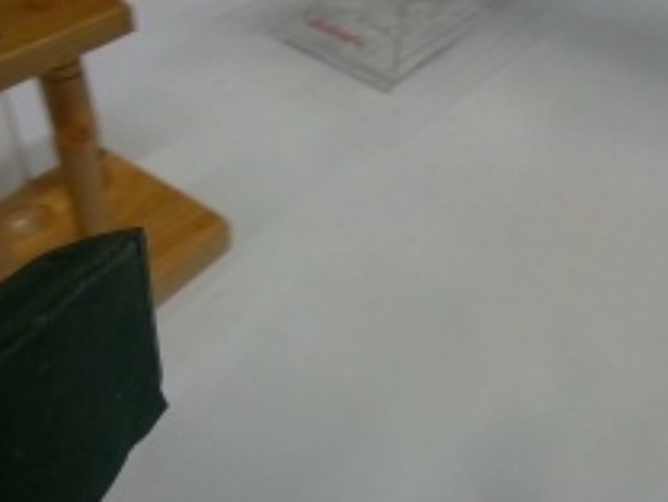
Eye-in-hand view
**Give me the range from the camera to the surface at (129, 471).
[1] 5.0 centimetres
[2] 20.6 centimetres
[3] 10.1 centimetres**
[2] 20.6 centimetres

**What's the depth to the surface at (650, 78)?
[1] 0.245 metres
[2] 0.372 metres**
[2] 0.372 metres

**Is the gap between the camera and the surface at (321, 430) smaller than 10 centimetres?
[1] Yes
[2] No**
[2] No

